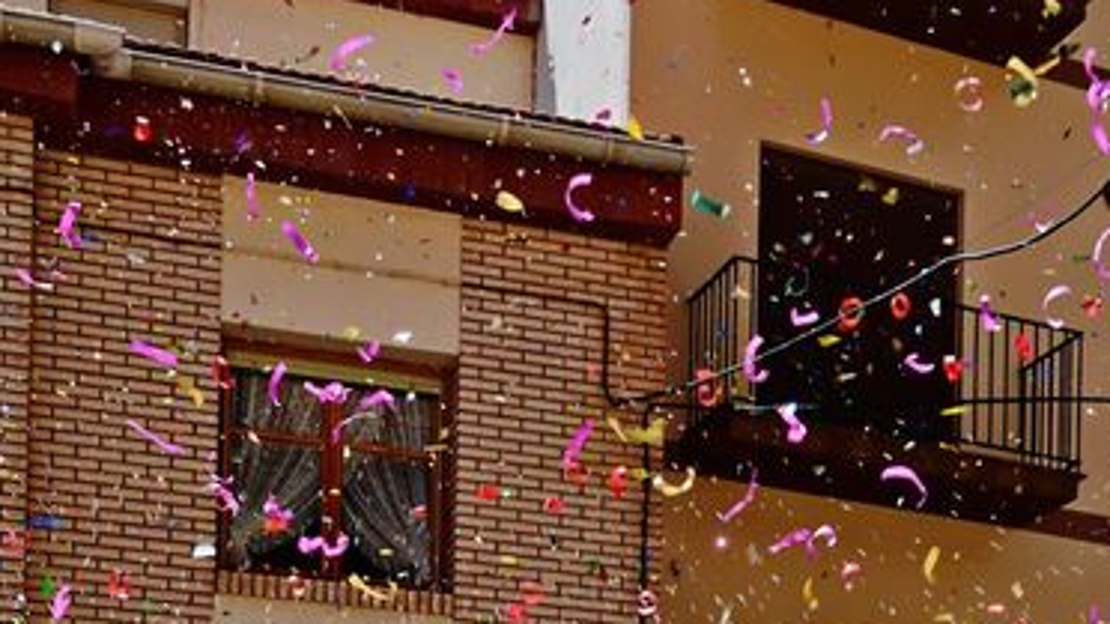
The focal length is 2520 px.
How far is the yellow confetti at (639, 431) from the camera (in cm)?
1257.0
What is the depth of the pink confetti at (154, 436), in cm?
1144.5
